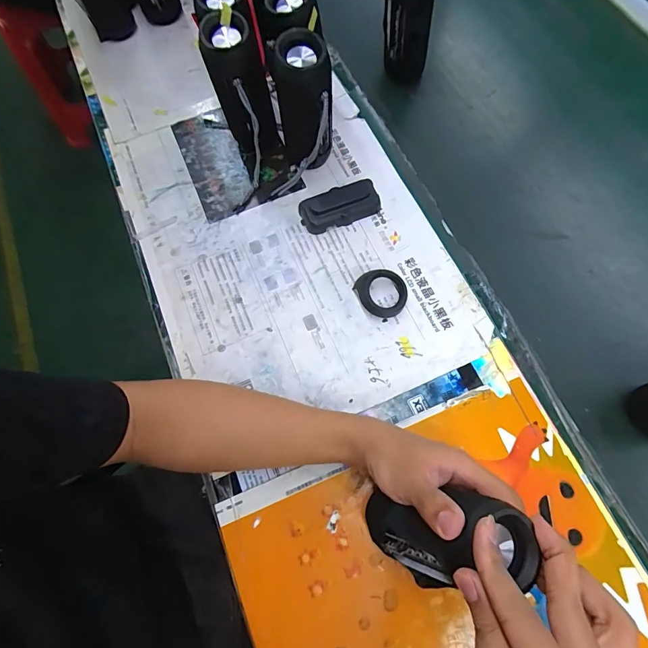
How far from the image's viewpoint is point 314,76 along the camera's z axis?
0.430 meters

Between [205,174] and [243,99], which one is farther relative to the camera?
[205,174]

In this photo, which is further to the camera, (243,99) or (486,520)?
(243,99)

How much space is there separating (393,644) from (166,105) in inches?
30.22

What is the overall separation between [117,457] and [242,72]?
0.455 meters

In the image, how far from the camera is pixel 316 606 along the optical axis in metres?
0.363

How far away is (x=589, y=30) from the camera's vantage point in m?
0.742

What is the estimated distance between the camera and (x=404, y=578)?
36.5 cm

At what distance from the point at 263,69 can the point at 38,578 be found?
57.3cm

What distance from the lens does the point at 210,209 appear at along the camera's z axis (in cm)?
55.7

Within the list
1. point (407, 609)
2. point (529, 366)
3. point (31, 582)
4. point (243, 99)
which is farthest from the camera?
point (243, 99)

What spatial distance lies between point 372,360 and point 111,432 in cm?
27.3

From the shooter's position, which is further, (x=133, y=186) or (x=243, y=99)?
(x=133, y=186)

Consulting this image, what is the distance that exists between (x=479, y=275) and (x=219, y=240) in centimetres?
34.7

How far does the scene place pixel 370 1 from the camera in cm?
76.7

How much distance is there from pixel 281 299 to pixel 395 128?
1.260 ft

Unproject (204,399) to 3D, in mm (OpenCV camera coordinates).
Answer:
(-117, 76, 383)

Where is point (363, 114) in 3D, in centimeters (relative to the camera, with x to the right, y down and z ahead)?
(6.1, -31.6, 59.1)

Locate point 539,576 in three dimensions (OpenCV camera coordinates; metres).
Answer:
(0.149, 0.175, 0.248)

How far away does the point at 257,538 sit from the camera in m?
0.391

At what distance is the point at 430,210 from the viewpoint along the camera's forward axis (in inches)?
20.28

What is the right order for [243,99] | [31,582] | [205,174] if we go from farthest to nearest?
[205,174], [243,99], [31,582]

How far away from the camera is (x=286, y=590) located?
14.59 inches
